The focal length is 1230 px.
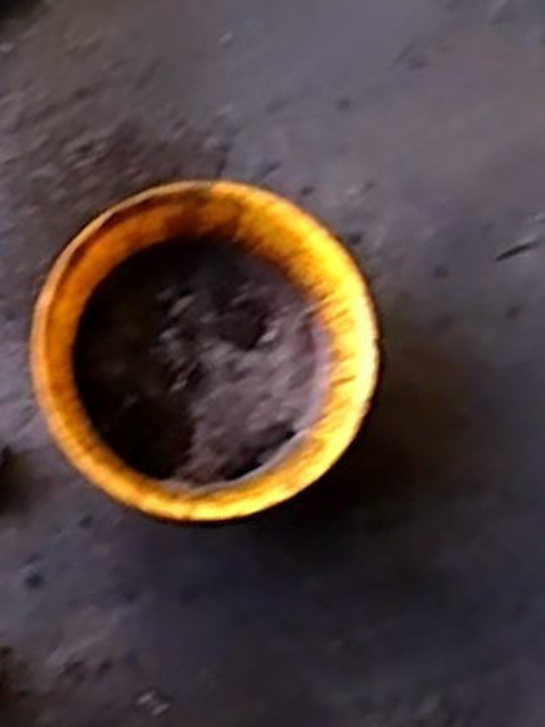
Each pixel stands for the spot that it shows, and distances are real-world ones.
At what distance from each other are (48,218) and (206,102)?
0.790 feet

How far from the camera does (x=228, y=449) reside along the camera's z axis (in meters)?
1.379

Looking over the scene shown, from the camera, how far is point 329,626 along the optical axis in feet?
4.586

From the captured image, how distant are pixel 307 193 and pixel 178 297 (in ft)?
0.697

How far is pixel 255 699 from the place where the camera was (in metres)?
1.372

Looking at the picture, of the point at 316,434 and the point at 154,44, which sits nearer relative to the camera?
the point at 316,434

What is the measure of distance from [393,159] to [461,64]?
5.66 inches

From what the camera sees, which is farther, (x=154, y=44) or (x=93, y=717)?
(x=154, y=44)

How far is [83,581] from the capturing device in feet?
4.483

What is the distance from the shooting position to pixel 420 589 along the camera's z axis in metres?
1.406

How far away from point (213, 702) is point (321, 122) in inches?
26.91

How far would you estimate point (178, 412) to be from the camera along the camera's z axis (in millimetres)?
1384

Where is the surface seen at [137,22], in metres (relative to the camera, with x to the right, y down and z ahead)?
(-0.167, -0.421, 1.491)

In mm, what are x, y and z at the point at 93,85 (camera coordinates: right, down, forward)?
(-217, -337, 1465)

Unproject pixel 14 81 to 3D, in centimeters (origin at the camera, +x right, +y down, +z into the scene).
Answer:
(-30.9, -33.7, 144.6)

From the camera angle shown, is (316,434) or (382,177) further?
(382,177)

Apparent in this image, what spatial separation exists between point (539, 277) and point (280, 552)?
1.488ft

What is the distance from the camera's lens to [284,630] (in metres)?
1.388

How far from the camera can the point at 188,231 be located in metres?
1.397

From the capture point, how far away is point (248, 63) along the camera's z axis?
148.7cm

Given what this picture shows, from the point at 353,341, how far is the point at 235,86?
0.363 meters
